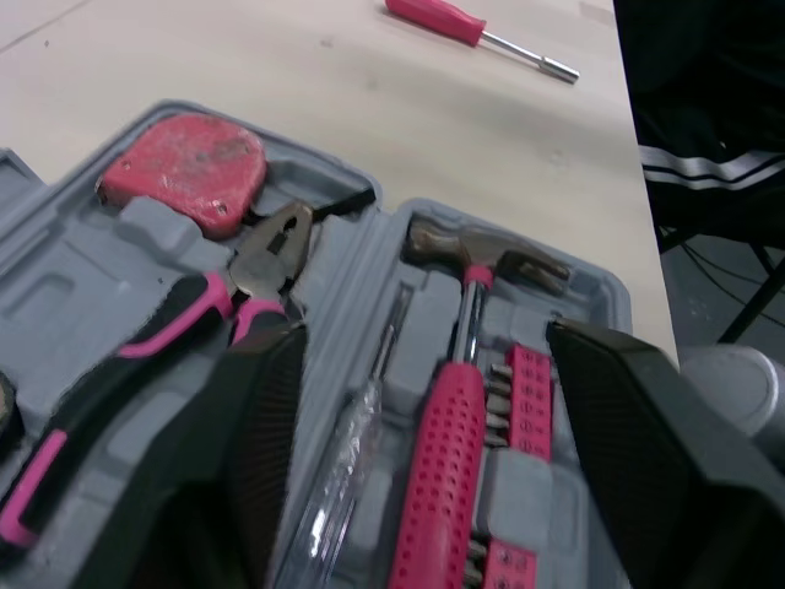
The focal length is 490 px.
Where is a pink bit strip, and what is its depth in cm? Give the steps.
Pixel: (216, 297)
Edge pixels: (147, 356), (224, 289)
Size in pixels = sqrt((224 - 147)^2 + (356 - 289)^2) = 102 px
Actual size: about 3.5 cm
Distance = focal length * actual size / size in pixels = 490 * 3.5 / 102 = 16.8 cm
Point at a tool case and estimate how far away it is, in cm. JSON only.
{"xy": [88, 266], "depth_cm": 18.1}
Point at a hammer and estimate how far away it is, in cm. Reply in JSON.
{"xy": [434, 530], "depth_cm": 14.7}
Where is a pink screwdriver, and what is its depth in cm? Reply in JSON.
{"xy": [448, 21], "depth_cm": 36.4}
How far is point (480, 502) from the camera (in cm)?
15.9
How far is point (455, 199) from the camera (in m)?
0.259
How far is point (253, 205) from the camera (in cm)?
21.7
